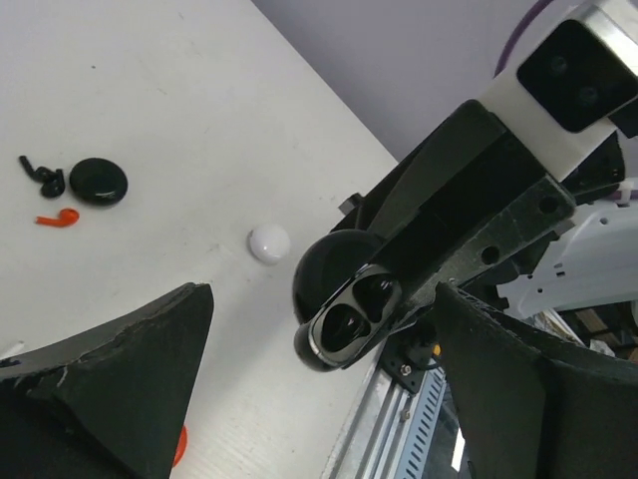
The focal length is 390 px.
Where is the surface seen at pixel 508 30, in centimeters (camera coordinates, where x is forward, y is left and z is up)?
(57.0, -27.9, 31.4)

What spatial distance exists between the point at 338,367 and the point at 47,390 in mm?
97

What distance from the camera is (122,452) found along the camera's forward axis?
0.086 metres

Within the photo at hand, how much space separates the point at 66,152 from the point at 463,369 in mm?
406

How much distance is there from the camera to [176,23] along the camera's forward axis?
53.4 cm

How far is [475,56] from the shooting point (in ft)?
1.994

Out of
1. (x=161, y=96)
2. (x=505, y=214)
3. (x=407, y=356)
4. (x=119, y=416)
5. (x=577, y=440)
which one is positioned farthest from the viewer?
(x=407, y=356)

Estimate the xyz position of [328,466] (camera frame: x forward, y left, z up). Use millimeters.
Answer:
(400, -9, -230)

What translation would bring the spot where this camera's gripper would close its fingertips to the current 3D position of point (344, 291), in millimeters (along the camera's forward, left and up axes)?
(-15, -8, 1)

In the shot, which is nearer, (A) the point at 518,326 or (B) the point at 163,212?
(A) the point at 518,326

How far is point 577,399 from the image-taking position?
0.207 ft

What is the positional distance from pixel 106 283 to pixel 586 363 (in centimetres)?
36.5

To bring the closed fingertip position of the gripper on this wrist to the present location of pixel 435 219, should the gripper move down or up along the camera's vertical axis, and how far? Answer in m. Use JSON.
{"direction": "up", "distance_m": 0.030}

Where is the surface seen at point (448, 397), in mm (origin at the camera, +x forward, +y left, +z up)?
(545, -180, -216)

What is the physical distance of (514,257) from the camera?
0.300m

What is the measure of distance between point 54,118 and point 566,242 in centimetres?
48.9

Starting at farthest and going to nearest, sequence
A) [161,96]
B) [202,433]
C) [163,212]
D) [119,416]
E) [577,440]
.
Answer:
[161,96] → [163,212] → [202,433] → [119,416] → [577,440]

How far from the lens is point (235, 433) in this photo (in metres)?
0.359

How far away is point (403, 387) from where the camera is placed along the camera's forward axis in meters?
0.501

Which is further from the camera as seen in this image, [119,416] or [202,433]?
[202,433]

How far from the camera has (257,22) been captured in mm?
644

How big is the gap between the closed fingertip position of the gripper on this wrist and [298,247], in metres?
0.347

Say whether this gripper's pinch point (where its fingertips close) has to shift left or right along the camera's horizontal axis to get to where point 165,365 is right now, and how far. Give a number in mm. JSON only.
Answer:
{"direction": "left", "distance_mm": 43}

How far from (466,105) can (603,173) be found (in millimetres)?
116

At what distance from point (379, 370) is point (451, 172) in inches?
14.58

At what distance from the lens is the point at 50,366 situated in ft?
0.225

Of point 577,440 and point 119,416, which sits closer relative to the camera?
point 577,440
